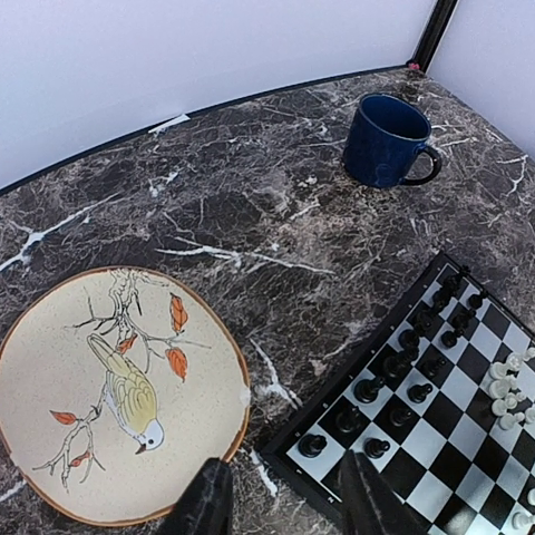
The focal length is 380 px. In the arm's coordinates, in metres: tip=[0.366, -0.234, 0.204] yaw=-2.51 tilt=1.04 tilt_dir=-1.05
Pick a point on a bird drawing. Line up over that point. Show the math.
Bird drawing: pixel (129, 396)
Spot straight below the gripper: (238, 491)
Error right in the picture ≈ -0.084 m
Error up in the picture ≈ 0.064 m
Picture right, in the arm's axes = (cos(yaw), sin(yaw)) = (cos(-2.51), sin(-2.51)) = (-0.807, -0.590)
Picture up, in the arm's axes = (-sin(yaw), cos(yaw)) = (0.590, -0.807)
Move = error right × picture right + error up × picture up = -0.084 × (-0.807, -0.590) + 0.064 × (0.590, -0.807) = (0.106, -0.002) m
New position = tip + move = (0.366, -0.234) + (0.106, -0.002) = (0.472, -0.236) m
Length of the move = √(0.106² + (-0.002)²) = 0.106 m
Lined up before the move (within 0.02 m)? 0.106 ≥ 0.02, so no
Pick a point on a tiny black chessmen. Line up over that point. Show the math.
Tiny black chessmen: pixel (407, 404)
Spot straight below the gripper: (238, 491)
Error right in the picture ≈ 0.134 m
Error up in the picture ≈ 0.064 m
Picture right, in the arm's axes = (cos(yaw), sin(yaw)) = (cos(-2.51), sin(-2.51)) = (-0.807, -0.590)
Picture up, in the arm's axes = (-sin(yaw), cos(yaw)) = (0.590, -0.807)
Move = error right × picture right + error up × picture up = 0.134 × (-0.807, -0.590) + 0.064 × (0.590, -0.807) = (-0.070, -0.131) m
New position = tip + move = (0.366, -0.234) + (-0.070, -0.131) = (0.296, -0.365) m
Length of the move = √((-0.070)² + (-0.131)²) = 0.149 m
Lined up before the move (within 0.02 m)? 0.149 ≥ 0.02, so no
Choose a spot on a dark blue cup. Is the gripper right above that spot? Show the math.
Dark blue cup: pixel (380, 164)
Spot straight below the gripper: (238, 491)
Error right in the picture ≈ 0.142 m
Error up in the picture ≈ 0.323 m
Picture right, in the arm's axes = (cos(yaw), sin(yaw)) = (cos(-2.51), sin(-2.51)) = (-0.807, -0.590)
Picture up, in the arm's axes = (-sin(yaw), cos(yaw)) = (0.590, -0.807)
Move = error right × picture right + error up × picture up = 0.142 × (-0.807, -0.590) + 0.323 × (0.590, -0.807) = (0.076, -0.344) m
New position = tip + move = (0.366, -0.234) + (0.076, -0.344) = (0.442, -0.578) m
Length of the move = √(0.076² + (-0.344)²) = 0.352 m
Lined up (within 0.02 m)? 0.352 ≥ 0.02, so no
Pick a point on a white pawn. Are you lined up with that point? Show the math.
White pawn: pixel (506, 422)
Spot straight below the gripper: (238, 491)
Error right in the picture ≈ 0.239 m
Error up in the picture ≈ 0.038 m
Picture right, in the arm's axes = (cos(yaw), sin(yaw)) = (cos(-2.51), sin(-2.51)) = (-0.807, -0.590)
Picture up, in the arm's axes = (-sin(yaw), cos(yaw)) = (0.590, -0.807)
Move = error right × picture right + error up × picture up = 0.239 × (-0.807, -0.590) + 0.038 × (0.590, -0.807) = (-0.170, -0.172) m
New position = tip + move = (0.366, -0.234) + (-0.170, -0.172) = (0.196, -0.406) m
Length of the move = √((-0.170)² + (-0.172)²) = 0.242 m
Lined up (within 0.02 m)? 0.242 ≥ 0.02, so no
